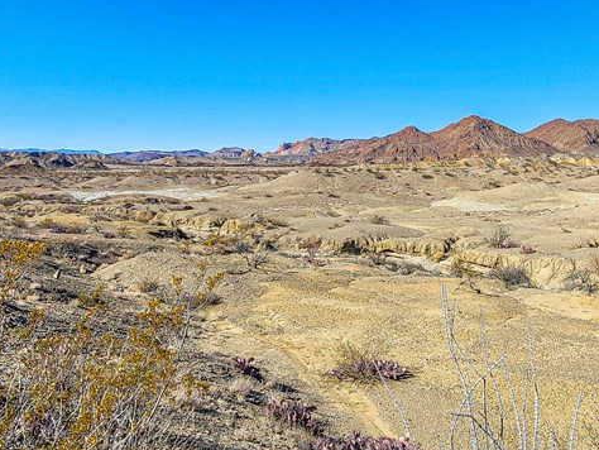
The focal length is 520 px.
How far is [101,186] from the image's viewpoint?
60596mm

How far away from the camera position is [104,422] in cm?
332

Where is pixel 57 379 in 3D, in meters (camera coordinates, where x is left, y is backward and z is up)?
(1.71, -3.70, -1.07)

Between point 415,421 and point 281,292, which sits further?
point 281,292

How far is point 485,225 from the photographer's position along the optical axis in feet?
89.6

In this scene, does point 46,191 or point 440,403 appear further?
point 46,191

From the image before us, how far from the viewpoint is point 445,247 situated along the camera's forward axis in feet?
72.9

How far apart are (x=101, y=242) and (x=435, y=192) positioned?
3703 cm

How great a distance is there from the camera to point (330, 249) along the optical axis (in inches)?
900

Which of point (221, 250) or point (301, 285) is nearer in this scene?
point (301, 285)

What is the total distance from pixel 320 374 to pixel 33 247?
7166mm

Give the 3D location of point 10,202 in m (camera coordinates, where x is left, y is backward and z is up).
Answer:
(20.31, -35.68, 1.66)

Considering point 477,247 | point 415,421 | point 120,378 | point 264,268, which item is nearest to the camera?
point 120,378

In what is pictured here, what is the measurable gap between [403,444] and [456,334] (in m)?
4.40

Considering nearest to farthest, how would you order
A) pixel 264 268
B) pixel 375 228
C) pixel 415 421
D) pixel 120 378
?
pixel 120 378 → pixel 415 421 → pixel 264 268 → pixel 375 228

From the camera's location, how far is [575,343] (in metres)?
10.6

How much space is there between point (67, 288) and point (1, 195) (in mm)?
37354

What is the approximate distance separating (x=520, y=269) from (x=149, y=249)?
1318cm

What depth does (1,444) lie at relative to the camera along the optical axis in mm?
2820

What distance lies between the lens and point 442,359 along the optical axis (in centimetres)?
1020

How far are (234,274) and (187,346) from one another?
6080 millimetres

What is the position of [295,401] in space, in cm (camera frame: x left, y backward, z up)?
(10, -851, -272)

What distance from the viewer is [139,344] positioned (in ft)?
11.4
